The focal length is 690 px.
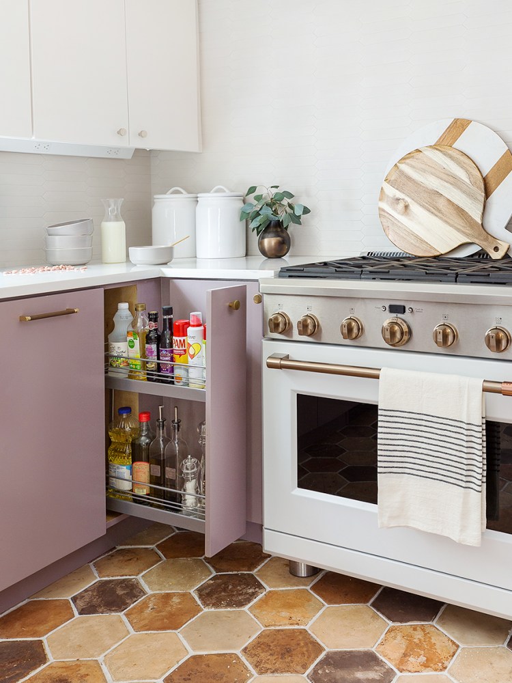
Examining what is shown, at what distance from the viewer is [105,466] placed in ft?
7.29

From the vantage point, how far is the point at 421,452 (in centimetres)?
172

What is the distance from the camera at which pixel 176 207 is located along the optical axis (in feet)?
9.12

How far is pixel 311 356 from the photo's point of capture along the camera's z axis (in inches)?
76.0

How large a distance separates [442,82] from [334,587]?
1686mm

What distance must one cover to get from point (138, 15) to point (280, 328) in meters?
1.33

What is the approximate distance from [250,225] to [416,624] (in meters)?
1.63

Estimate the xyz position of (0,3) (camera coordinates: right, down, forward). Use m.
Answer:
(-0.75, -0.99, 2.01)

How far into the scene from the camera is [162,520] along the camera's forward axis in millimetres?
2146

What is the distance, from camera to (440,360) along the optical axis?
1.72 m

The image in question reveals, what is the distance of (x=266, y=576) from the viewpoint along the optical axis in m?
2.13

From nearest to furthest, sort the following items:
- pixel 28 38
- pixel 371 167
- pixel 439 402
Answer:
pixel 439 402, pixel 28 38, pixel 371 167

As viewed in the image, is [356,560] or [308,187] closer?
[356,560]

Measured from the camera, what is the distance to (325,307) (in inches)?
74.4

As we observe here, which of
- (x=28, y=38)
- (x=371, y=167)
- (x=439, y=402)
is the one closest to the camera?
(x=439, y=402)

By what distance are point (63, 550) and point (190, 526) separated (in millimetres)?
372

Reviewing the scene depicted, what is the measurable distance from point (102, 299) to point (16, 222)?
2.07ft

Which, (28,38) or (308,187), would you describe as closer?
(28,38)

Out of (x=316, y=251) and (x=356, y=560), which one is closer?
(x=356, y=560)

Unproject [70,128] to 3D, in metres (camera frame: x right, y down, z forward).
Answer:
(-0.61, -0.70, 2.26)

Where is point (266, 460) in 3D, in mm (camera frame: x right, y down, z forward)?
(32, 354, 2059)

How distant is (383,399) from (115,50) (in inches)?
61.3

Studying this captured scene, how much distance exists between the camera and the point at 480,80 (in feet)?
7.47
